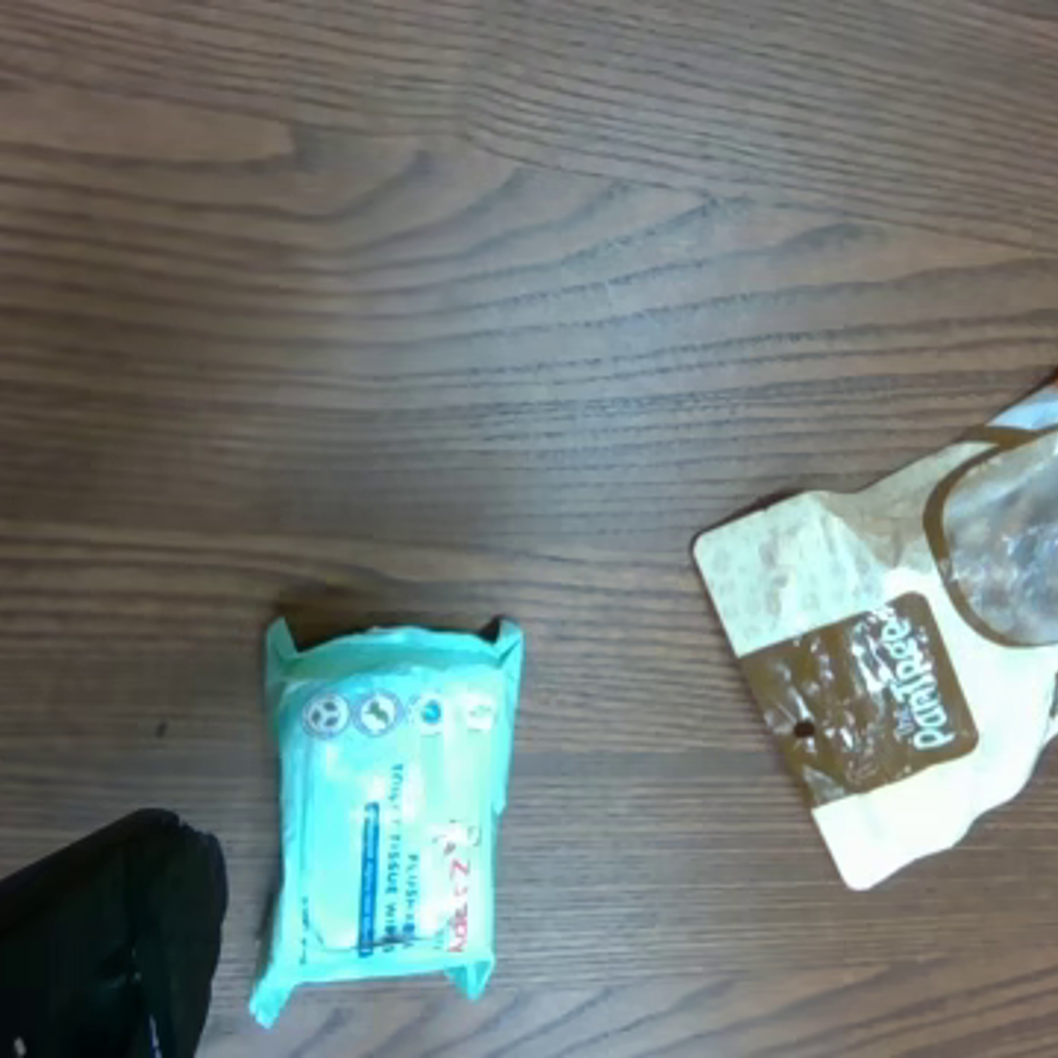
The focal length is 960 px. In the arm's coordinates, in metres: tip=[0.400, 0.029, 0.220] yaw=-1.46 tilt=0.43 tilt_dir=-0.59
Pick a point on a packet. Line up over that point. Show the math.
Packet: pixel (398, 700)
Spot straight below the gripper: (458, 544)
Offset right in the picture ≈ -0.020 m
Offset up in the picture ≈ -0.045 m
Picture right, in the arm's axes = (cos(yaw), sin(yaw)) = (cos(-1.46), sin(-1.46)) = (0.111, -0.994)
Picture up, in the arm's axes = (-sin(yaw), cos(yaw)) = (0.994, 0.111)
Move = offset right × picture right + offset up × picture up = -0.020 × (0.111, -0.994) + (-0.045) × (0.994, 0.111) = (-0.047, 0.015) m
Goal = tip + move = (0.400, 0.029) + (-0.047, 0.015) = (0.353, 0.044) m
Length of the move = √((-0.047)² + 0.015²) = 0.049 m
Lined up to begin with (within 0.02 m)? 0.049 ≥ 0.02, so no
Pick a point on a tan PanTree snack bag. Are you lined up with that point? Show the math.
Tan PanTree snack bag: pixel (965, 603)
Spot straight below the gripper: (458, 544)
Offset right in the picture ≈ 0.191 m
Offset up in the picture ≈ -0.029 m
Picture right, in the arm's axes = (cos(yaw), sin(yaw)) = (cos(-1.46), sin(-1.46)) = (0.111, -0.994)
Picture up, in the arm's axes = (-sin(yaw), cos(yaw)) = (0.994, 0.111)
Move = offset right × picture right + offset up × picture up = 0.191 × (0.111, -0.994) + (-0.029) × (0.994, 0.111) = (-0.008, -0.193) m
Goal = tip + move = (0.400, 0.029) + (-0.008, -0.193) = (0.392, -0.164) m
Length of the move = √((-0.008)² + (-0.193)²) = 0.193 m
Lined up (within 0.02 m)? 0.193 ≥ 0.02, so no
